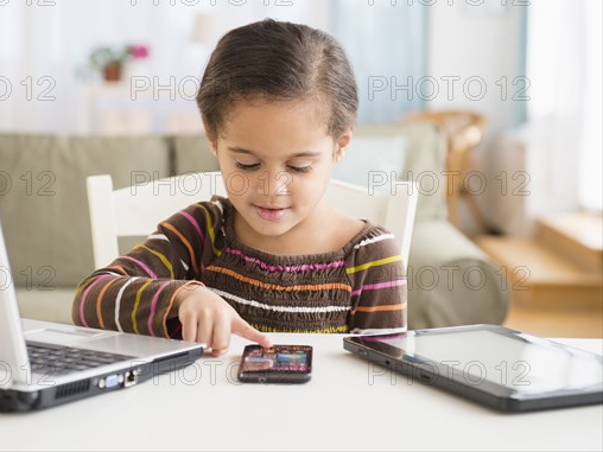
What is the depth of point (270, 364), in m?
0.837
